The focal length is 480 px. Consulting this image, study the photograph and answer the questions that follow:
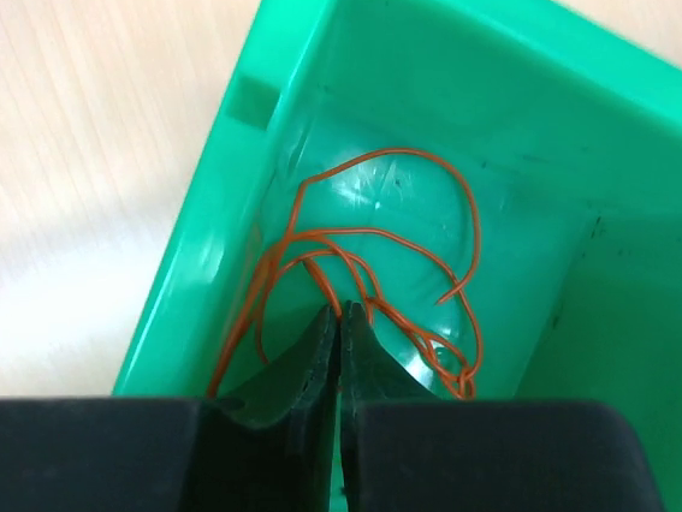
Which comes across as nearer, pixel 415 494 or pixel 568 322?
pixel 415 494

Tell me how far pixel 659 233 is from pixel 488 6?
9.3 cm

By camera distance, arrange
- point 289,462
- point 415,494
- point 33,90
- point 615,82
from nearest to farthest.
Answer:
point 415,494 → point 289,462 → point 615,82 → point 33,90

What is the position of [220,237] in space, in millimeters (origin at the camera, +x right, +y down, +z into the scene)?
(-20, -3, 79)

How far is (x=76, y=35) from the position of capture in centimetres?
14.0

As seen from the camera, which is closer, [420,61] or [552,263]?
[420,61]

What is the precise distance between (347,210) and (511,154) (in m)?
0.051

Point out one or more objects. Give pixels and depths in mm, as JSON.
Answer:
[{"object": "green bin", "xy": [514, 95], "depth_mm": 97}]

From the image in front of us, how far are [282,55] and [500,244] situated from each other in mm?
103

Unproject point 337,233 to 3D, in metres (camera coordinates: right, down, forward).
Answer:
(-0.001, -0.007, 0.147)

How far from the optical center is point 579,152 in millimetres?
113

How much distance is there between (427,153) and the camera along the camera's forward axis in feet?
0.472

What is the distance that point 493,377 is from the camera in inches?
6.38

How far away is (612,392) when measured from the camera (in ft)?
0.432

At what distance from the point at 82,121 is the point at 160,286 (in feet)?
0.300

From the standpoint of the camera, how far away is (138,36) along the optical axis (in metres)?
0.142

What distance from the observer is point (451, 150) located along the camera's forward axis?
144 mm

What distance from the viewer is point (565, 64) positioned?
0.081m
